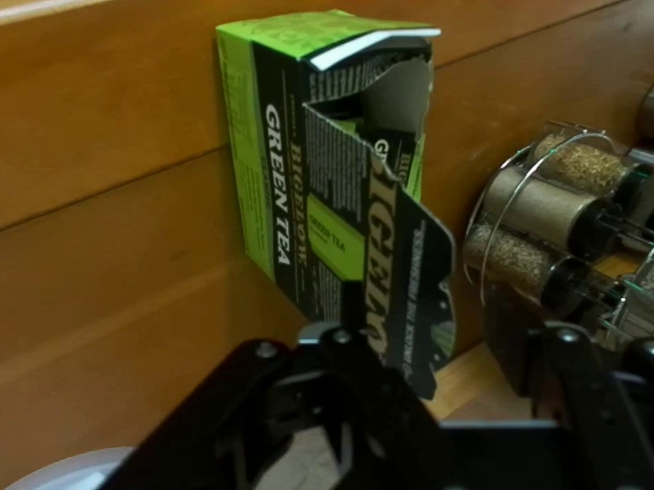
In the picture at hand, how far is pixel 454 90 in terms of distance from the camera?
0.35 meters

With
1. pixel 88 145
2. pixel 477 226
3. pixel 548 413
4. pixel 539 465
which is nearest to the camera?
pixel 539 465

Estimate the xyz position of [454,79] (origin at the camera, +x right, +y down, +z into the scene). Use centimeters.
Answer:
(8.9, -11.6, 35.1)

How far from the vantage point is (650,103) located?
19.55 inches

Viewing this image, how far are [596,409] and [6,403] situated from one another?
298 millimetres

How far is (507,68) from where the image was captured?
0.37 meters

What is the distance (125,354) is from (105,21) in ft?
0.61

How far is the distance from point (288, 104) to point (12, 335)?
188mm

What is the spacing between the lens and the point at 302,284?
10.23 inches

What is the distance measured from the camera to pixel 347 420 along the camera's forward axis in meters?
0.10

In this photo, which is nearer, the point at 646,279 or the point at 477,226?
the point at 646,279

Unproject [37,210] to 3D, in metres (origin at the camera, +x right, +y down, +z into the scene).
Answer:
(-0.138, -0.016, 0.242)

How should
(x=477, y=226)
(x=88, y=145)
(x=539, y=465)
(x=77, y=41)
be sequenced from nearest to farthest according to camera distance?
(x=539, y=465), (x=77, y=41), (x=88, y=145), (x=477, y=226)

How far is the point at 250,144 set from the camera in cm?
25.7

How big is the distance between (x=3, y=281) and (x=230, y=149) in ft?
0.43

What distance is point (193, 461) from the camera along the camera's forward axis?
0.280ft

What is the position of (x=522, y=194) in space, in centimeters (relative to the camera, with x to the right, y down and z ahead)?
(14.6, -3.8, 37.0)

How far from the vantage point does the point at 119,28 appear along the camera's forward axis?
225 mm

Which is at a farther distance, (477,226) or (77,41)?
(477,226)

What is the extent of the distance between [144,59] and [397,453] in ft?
0.72

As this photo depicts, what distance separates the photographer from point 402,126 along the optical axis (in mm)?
235

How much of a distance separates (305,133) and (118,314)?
0.16 m

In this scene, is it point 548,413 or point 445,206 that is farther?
point 445,206
